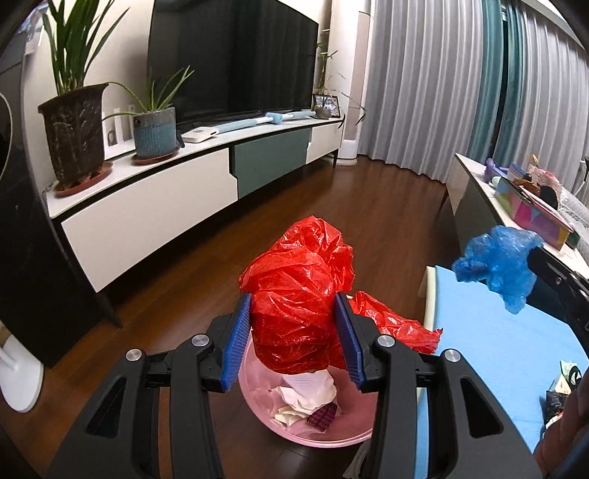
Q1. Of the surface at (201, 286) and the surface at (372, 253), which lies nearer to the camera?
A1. The surface at (201, 286) is closer.

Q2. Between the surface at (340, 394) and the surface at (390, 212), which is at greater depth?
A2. The more distant is the surface at (390, 212).

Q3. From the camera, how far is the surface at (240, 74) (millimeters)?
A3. Roughly 767 millimeters from the viewpoint.

